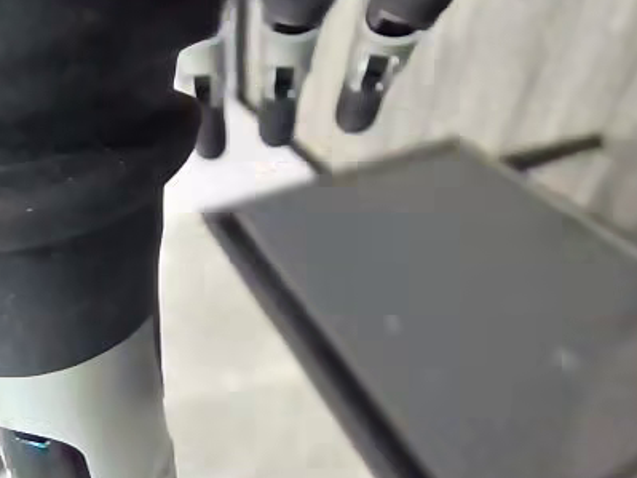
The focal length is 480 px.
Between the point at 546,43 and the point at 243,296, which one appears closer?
the point at 243,296

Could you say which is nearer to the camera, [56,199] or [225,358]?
[56,199]

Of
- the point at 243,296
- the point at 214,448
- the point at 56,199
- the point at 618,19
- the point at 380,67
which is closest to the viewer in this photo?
the point at 56,199

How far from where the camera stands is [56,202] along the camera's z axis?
2.00 inches

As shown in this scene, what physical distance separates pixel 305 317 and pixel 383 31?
0.30 meters

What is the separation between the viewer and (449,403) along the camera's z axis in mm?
391

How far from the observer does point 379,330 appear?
0.43 meters

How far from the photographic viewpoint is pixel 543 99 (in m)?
0.81

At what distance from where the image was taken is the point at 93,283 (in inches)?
2.46

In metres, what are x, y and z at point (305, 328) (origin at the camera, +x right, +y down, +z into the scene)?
(-0.012, 0.075, 0.416)

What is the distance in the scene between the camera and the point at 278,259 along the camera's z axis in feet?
1.52

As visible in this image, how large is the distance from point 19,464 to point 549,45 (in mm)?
863

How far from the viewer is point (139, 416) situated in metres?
0.08

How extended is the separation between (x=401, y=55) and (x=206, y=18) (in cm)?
12.2

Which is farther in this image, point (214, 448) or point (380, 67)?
point (214, 448)

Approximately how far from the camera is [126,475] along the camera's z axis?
0.08 m

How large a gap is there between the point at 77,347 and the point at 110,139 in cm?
3.1

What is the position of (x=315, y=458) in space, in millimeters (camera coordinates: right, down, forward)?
(-4, 151, 349)

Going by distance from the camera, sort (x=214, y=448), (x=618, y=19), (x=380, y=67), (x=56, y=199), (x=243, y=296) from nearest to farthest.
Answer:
(x=56, y=199) < (x=380, y=67) < (x=214, y=448) < (x=243, y=296) < (x=618, y=19)

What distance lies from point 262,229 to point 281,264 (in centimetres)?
4.9

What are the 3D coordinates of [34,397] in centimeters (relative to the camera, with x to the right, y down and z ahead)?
(-4.1, 2.3, 6.6)

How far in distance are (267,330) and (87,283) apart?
35.6cm

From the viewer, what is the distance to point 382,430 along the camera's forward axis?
1.211ft
